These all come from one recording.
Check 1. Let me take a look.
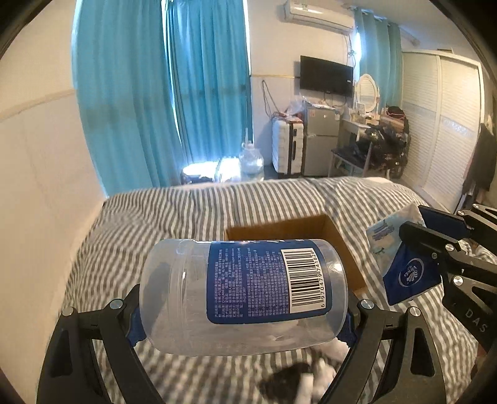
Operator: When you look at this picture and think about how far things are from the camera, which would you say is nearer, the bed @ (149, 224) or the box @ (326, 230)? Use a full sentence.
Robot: Between the bed @ (149, 224) and the box @ (326, 230), the lens is nearest to the box.
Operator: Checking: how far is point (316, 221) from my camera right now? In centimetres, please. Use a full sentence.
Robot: Point (316, 221) lies at roughly 37.9 cm from the camera.
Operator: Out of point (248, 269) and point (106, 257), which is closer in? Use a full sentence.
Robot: Comparing point (248, 269) with point (106, 257), the nearer to the camera is point (248, 269).
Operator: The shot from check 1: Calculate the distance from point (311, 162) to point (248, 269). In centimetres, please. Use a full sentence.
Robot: Point (311, 162) and point (248, 269) sit about 216.3 cm from each other.
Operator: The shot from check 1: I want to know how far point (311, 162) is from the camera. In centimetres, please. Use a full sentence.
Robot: From where the picture was taken, point (311, 162) is about 199.9 cm away.
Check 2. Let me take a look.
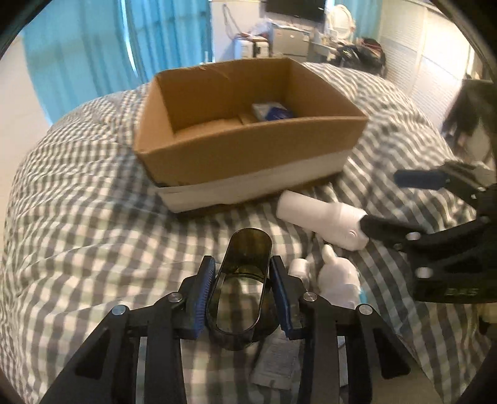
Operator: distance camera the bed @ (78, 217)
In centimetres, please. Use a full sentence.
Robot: The bed @ (78, 217) is at a depth of 13.0 cm.
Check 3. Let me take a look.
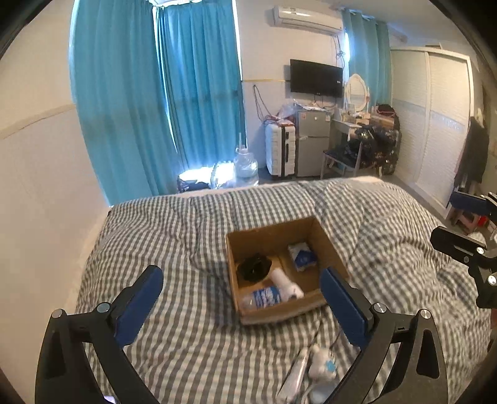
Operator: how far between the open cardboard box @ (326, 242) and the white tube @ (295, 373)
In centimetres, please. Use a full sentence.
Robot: In the real scene, the open cardboard box @ (326, 242) and the white tube @ (295, 373) are separated by 27.9 cm, point to point.
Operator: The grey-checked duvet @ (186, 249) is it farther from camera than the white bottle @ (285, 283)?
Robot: Yes.
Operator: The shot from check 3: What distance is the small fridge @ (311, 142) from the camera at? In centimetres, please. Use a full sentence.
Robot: Seen from the camera, the small fridge @ (311, 142) lies at a depth of 193.8 cm.
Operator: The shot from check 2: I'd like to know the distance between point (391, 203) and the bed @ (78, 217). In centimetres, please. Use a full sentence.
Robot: Between point (391, 203) and the bed @ (78, 217), the distance is 31.7 cm.
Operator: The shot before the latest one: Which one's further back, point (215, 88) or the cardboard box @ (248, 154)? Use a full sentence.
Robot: When point (215, 88) and the cardboard box @ (248, 154) are compared by camera distance, the farther is point (215, 88).
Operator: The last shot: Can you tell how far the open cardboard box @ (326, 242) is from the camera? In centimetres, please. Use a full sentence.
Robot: The open cardboard box @ (326, 242) is at a depth of 39.0 cm.
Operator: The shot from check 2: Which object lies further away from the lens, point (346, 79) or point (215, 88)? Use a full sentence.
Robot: Of the two, point (346, 79) and point (215, 88), the farther is point (346, 79).
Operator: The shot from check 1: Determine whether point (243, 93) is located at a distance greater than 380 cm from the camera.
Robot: No.
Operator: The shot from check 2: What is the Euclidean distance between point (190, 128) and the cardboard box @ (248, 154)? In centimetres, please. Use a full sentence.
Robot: The direct distance between point (190, 128) and the cardboard box @ (248, 154) works out to 19.3 cm.
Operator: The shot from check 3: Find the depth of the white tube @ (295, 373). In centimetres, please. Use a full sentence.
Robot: From the lens, the white tube @ (295, 373) is about 23.5 cm away.
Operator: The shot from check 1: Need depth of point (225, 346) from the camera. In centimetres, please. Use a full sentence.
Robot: The distance from the camera to point (225, 346) is 6.5 cm.
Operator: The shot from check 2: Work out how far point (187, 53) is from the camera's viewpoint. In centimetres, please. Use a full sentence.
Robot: The camera depth at point (187, 53) is 153.0 cm.
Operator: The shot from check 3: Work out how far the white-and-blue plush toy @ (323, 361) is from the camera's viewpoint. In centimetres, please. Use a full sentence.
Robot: The camera depth at the white-and-blue plush toy @ (323, 361) is 23.0 cm.
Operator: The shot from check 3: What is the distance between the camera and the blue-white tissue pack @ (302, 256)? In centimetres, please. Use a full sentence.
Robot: From where the picture was taken, the blue-white tissue pack @ (302, 256) is about 44.3 cm away.
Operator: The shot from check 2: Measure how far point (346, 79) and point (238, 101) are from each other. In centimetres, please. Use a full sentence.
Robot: Measured in 3D, the distance from point (346, 79) to point (238, 101) is 28.5 cm.
